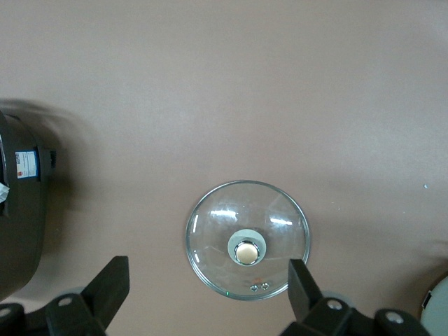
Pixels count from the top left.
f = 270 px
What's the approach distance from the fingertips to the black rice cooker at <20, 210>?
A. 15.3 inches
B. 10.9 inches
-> B.
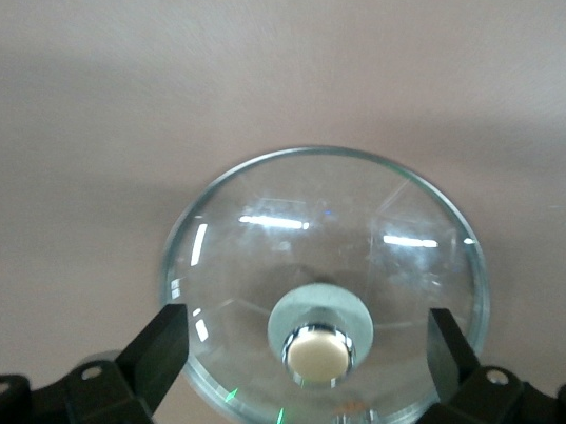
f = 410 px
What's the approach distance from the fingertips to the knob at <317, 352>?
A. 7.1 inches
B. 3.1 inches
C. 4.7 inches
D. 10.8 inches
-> B.
